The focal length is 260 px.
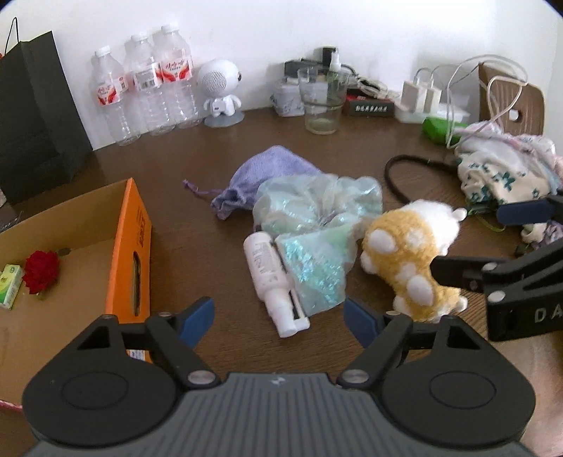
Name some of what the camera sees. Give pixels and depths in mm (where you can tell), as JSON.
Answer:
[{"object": "green shimmery bag", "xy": [317, 225], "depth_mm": 235}, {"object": "white spray bottle", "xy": [270, 281], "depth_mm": 208}, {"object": "purple pouch", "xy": [260, 175], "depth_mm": 290}, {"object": "orange cardboard box", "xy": [130, 253], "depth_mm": 200}, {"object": "small green packet", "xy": [9, 284]}]

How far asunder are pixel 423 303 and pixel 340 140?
321 millimetres

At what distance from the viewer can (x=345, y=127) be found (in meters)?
0.449

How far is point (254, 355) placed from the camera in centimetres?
19.3

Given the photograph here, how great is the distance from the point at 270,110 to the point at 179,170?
254 millimetres

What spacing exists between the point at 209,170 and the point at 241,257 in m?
0.175

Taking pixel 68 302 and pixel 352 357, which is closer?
pixel 352 357

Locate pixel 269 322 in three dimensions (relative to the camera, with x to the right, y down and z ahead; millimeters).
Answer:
(-9, 72, 212)

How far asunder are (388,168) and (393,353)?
1.078ft

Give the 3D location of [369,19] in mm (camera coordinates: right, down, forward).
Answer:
(198, -477, 407)

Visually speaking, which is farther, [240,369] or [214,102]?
[214,102]

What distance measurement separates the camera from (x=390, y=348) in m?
0.071

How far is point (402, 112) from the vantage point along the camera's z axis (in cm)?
46.0

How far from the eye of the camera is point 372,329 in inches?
4.10

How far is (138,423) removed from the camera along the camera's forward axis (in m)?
0.039

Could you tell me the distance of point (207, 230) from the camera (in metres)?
0.287

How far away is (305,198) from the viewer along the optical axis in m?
0.246

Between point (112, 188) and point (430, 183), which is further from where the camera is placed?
point (430, 183)
